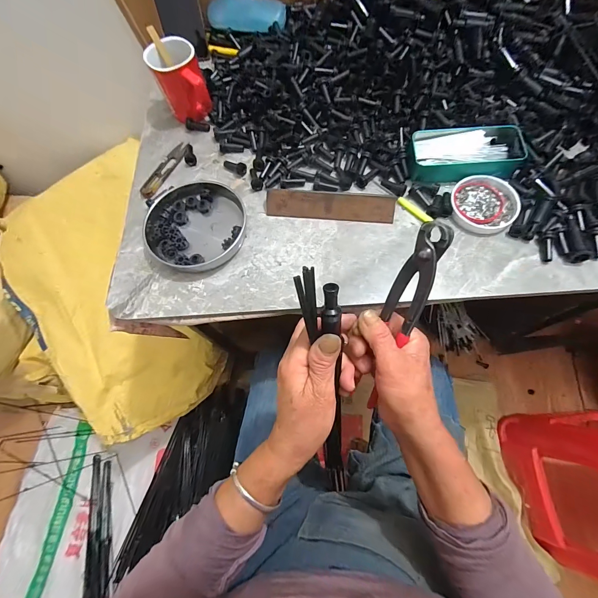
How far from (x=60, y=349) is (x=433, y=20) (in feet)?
3.748

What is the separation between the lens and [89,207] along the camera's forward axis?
2.777ft

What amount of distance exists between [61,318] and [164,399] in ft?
1.178

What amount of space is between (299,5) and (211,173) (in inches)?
14.79

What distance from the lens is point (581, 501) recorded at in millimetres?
1000

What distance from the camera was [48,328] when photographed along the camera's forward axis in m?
0.870

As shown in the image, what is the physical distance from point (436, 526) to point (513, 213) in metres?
0.396

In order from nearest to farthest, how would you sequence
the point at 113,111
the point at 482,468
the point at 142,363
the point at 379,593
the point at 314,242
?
the point at 379,593 < the point at 314,242 < the point at 142,363 < the point at 482,468 < the point at 113,111

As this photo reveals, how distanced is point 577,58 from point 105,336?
1187mm

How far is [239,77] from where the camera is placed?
545 mm

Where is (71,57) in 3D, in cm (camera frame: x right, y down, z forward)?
(-75.0, -80.1, 104.6)

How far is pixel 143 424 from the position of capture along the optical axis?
854 millimetres

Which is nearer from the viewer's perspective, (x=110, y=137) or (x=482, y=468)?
(x=482, y=468)

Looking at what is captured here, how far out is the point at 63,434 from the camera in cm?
118.1

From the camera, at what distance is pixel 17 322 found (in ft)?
2.905

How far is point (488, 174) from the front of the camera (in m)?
0.439

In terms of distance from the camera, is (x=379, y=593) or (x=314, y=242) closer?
(x=379, y=593)

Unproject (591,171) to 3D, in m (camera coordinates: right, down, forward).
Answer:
(0.423, -0.185, 0.421)

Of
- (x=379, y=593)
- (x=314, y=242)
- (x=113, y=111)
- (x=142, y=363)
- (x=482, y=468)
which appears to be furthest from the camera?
(x=113, y=111)

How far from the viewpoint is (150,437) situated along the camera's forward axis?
1.143 metres

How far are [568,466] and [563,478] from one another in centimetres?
7.4

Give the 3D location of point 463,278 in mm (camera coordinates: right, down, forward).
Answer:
(220, -27, 392)
